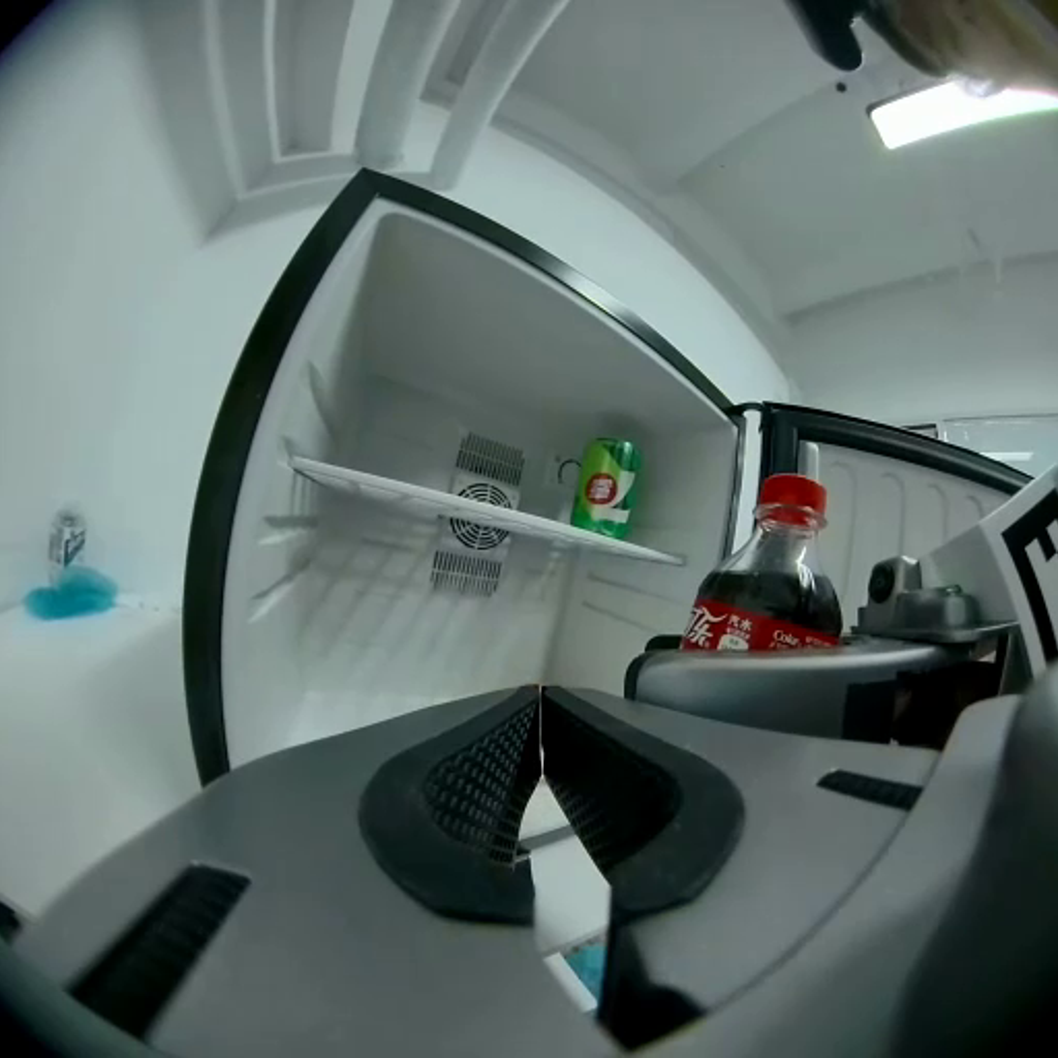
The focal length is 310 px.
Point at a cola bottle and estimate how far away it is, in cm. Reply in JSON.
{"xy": [769, 596], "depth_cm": 10.2}
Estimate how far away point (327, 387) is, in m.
0.167
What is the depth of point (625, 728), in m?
0.075
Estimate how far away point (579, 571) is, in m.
0.454
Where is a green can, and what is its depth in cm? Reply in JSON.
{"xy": [608, 482], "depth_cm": 31.4}
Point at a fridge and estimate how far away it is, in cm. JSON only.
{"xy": [387, 556], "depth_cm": 32.8}
